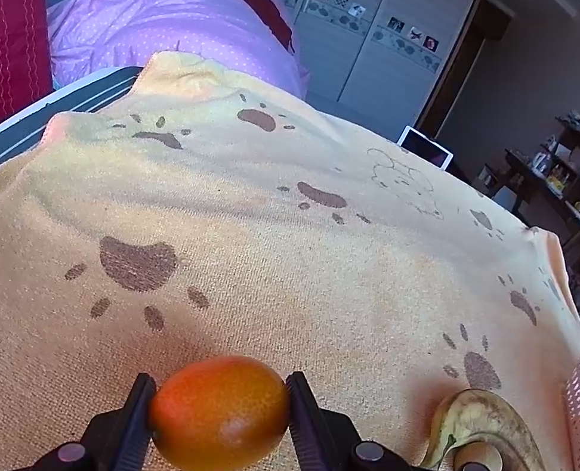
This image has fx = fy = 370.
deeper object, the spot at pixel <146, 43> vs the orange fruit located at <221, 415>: spot at pixel <146, 43>
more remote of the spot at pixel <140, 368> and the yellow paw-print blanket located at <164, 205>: yellow paw-print blanket located at <164, 205>
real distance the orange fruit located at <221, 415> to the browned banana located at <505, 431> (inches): 6.8
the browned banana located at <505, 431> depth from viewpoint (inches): 6.4
